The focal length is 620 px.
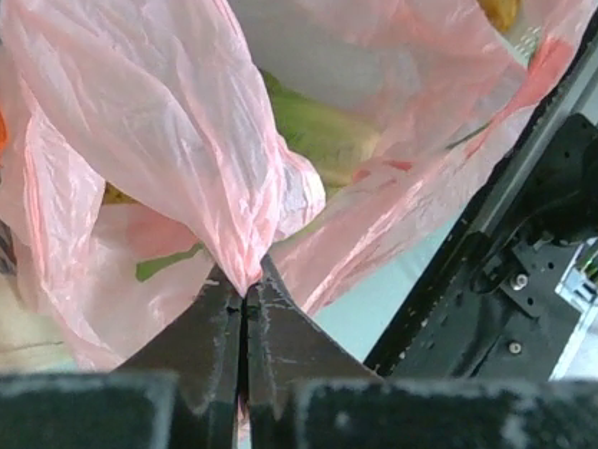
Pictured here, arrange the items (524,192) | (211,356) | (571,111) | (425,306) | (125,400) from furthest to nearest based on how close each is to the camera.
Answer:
(571,111) > (524,192) > (425,306) > (211,356) > (125,400)

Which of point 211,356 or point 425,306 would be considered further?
point 425,306

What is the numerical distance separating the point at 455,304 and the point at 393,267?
0.06 meters

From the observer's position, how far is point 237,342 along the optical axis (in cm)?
9.5

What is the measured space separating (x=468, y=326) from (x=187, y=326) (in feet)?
1.51

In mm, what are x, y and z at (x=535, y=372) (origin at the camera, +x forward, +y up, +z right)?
(533, -122, 195)

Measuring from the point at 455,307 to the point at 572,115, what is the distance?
0.768 ft

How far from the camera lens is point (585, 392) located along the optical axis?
3.6 centimetres

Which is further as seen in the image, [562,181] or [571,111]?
[571,111]

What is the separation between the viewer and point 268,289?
0.12 metres

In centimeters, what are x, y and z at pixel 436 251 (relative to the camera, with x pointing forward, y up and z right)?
(54.1, -2.3, 11.7)

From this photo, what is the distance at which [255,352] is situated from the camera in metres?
0.09

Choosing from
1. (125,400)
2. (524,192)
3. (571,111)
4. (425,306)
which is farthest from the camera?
(571,111)

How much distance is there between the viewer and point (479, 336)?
52.4cm

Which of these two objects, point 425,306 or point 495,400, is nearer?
point 495,400

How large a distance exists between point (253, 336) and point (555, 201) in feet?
1.63

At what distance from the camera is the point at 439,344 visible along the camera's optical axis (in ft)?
1.68

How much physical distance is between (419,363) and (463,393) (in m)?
0.48

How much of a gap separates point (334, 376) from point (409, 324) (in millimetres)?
447

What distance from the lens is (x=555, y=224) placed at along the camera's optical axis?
542 mm

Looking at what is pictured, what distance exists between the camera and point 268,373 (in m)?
0.08

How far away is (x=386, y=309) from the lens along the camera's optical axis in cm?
50.9

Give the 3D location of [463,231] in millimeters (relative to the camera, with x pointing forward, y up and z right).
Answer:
(554, -5, 143)
